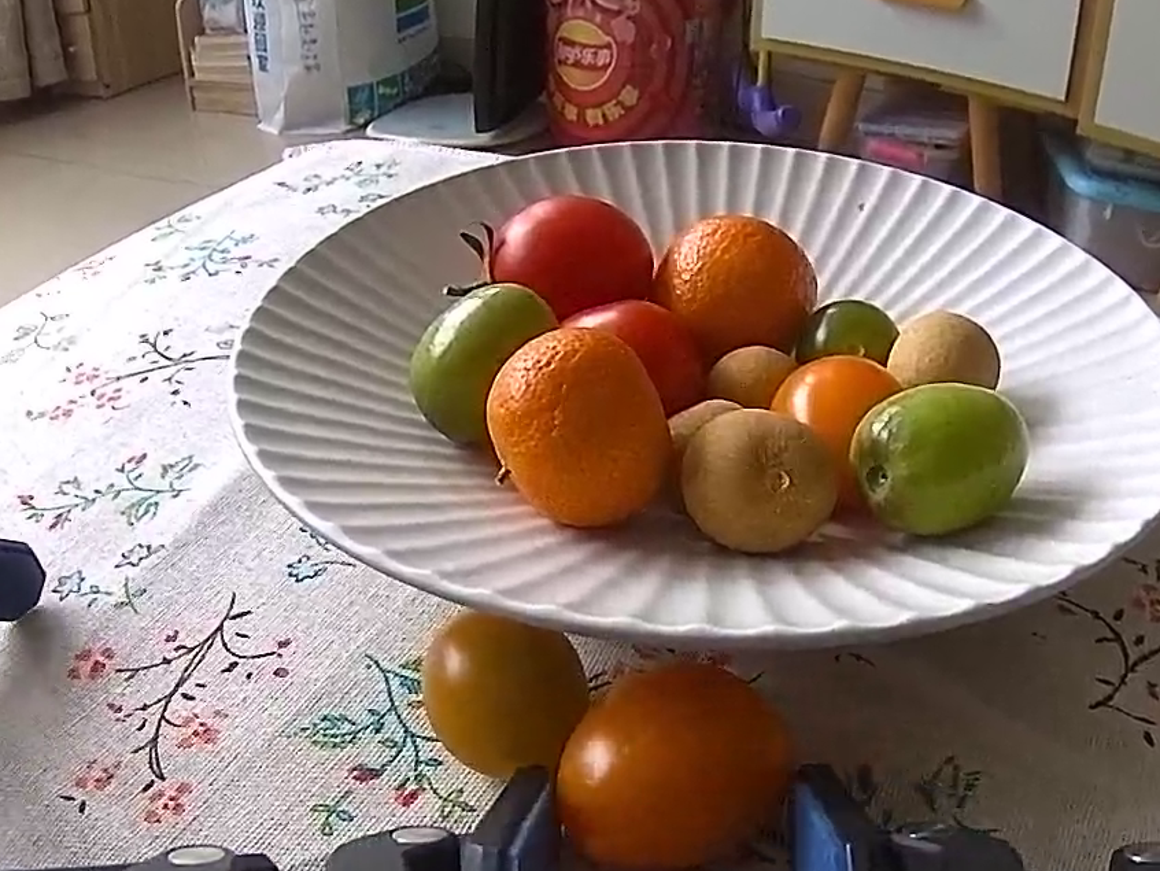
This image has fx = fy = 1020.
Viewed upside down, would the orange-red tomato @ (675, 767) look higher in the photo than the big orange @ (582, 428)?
Yes.
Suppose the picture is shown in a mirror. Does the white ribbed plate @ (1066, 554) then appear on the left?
Yes.
